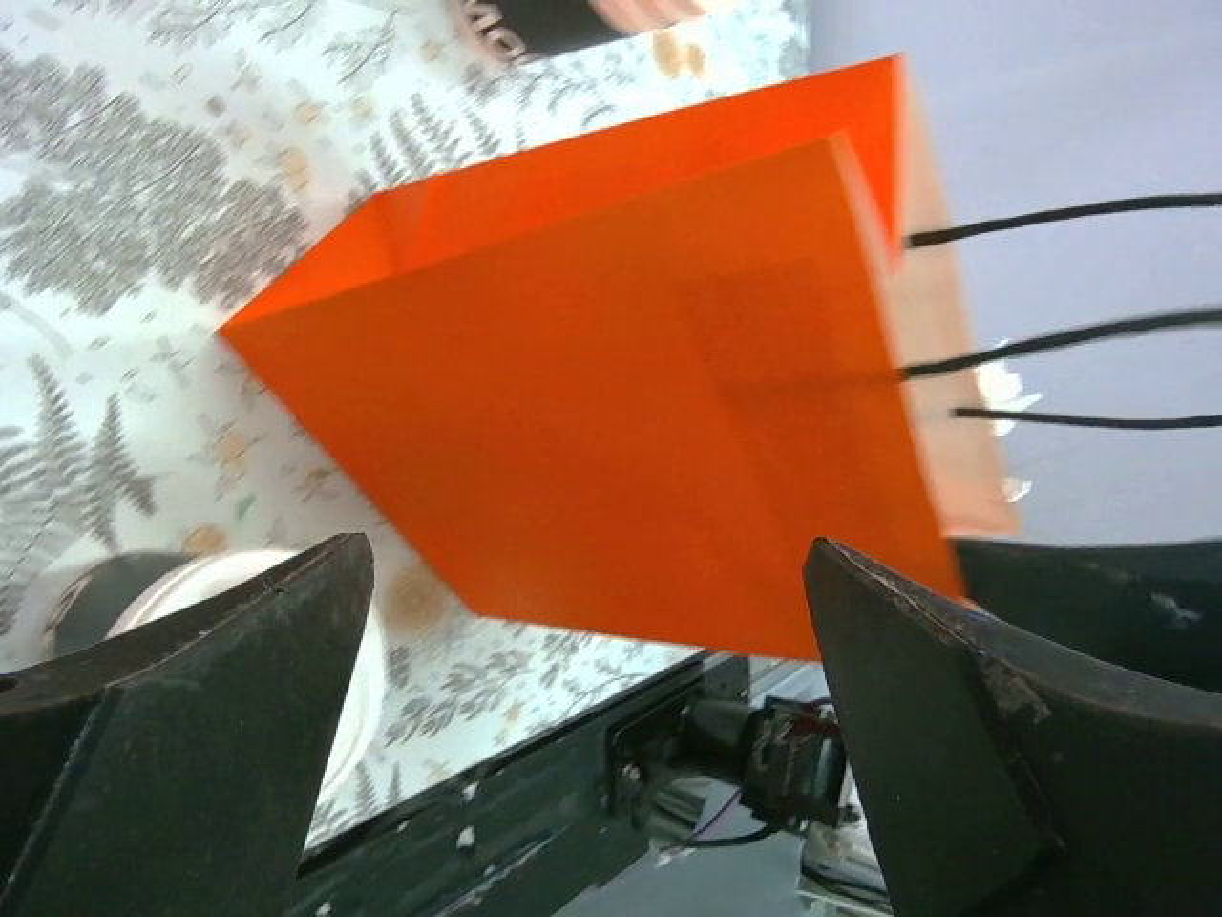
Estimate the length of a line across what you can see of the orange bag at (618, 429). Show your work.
Actual span ~ 21.5 cm
Edges: (548, 147), (671, 640)
Apparent span = sqrt((671 - 548)**2 + (640 - 147)**2) = 508 px
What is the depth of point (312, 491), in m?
0.354
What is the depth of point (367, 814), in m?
0.385
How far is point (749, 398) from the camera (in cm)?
22.1
